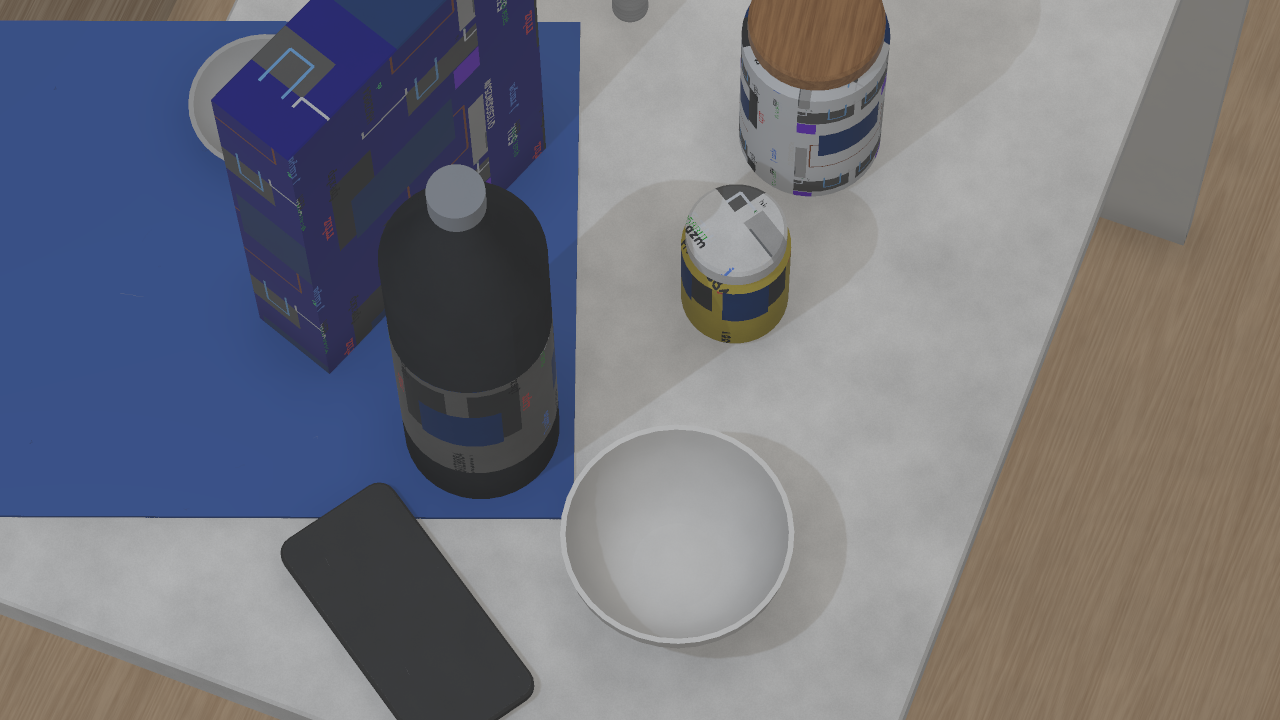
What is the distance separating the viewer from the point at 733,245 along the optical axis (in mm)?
2367

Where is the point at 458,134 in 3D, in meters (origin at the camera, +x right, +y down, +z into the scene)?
(-0.100, -0.124, 2.360)

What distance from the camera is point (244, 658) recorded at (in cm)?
237.6

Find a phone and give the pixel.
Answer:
(405, 612)

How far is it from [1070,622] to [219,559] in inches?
44.26

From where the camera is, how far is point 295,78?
2.200 meters

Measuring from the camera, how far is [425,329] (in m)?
2.199

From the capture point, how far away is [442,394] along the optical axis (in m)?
2.274

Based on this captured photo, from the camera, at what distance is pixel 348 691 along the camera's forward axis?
7.768 feet

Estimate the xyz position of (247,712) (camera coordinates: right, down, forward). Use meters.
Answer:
(-0.306, 0.275, 3.339)

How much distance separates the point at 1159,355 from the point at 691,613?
1.149 m

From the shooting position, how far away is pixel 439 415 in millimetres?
2304

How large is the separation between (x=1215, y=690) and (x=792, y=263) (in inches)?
39.12

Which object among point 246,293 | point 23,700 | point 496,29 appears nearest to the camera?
point 496,29

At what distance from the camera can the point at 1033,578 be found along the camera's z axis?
3376 millimetres

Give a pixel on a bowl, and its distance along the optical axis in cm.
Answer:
(677, 535), 239.8 cm

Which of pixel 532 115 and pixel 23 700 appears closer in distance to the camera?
pixel 532 115

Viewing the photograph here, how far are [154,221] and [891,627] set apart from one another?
0.489 m

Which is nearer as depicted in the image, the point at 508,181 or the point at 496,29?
the point at 496,29
